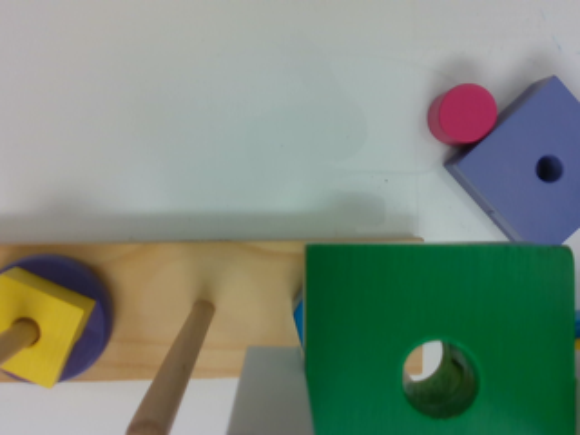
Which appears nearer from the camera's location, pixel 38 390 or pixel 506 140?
pixel 506 140

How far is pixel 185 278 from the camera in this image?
34.0 cm

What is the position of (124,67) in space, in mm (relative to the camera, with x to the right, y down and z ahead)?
(-102, -91, 344)

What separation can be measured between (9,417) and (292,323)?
0.635 feet

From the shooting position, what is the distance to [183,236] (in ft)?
1.161

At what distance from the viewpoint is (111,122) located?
1.137 ft

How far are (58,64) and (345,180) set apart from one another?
19.0 centimetres

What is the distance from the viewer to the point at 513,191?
330 millimetres

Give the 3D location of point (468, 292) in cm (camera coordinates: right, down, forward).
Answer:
(3.5, 1.5, 11.0)

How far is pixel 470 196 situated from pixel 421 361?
0.110 metres

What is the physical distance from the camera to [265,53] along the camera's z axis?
345 millimetres

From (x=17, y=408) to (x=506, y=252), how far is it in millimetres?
352

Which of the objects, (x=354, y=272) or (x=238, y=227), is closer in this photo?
(x=354, y=272)

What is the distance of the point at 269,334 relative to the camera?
344 millimetres

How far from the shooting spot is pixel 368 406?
0.355ft

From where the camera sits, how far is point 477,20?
13.67 inches

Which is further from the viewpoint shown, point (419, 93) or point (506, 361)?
point (419, 93)

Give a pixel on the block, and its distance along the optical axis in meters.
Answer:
[435, 336], 0.109 meters
